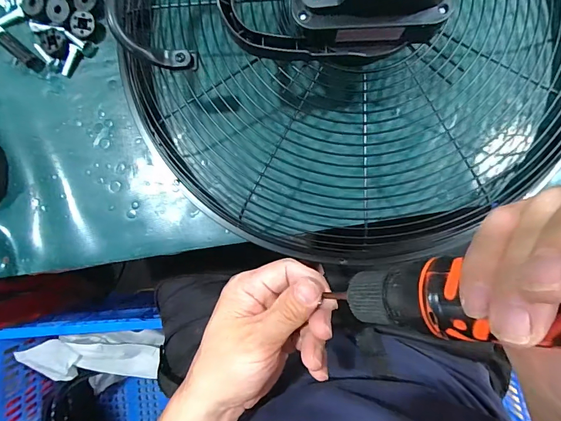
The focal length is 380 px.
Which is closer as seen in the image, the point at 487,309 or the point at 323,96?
the point at 487,309

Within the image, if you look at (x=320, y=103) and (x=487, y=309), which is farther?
(x=320, y=103)

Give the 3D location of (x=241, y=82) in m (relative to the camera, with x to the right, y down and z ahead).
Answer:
(-0.041, -0.132, 0.393)

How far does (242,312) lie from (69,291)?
93.0 centimetres

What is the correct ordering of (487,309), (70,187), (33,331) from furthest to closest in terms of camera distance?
(33,331) > (70,187) > (487,309)

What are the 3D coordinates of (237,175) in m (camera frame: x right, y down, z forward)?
(-0.045, -0.036, 0.385)

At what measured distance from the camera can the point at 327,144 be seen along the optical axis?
0.397 m

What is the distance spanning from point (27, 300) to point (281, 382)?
868mm

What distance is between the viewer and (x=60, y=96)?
394 millimetres

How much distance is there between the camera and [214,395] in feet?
0.891

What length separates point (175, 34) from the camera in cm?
39.1

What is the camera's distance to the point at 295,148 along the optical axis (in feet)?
1.306

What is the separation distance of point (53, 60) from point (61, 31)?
0.031 m

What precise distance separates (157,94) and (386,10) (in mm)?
229

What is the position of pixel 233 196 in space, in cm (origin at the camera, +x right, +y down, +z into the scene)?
(-4.8, -1.4, 37.7)

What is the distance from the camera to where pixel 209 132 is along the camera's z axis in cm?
39.1

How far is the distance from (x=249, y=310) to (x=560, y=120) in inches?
13.11

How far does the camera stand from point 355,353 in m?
0.369

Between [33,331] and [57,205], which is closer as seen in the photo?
[57,205]

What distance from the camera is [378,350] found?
0.370m

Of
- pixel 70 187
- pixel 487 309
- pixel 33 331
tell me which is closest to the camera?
pixel 487 309

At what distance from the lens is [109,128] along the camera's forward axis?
1.300 feet

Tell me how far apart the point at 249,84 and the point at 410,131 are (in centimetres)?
17.1
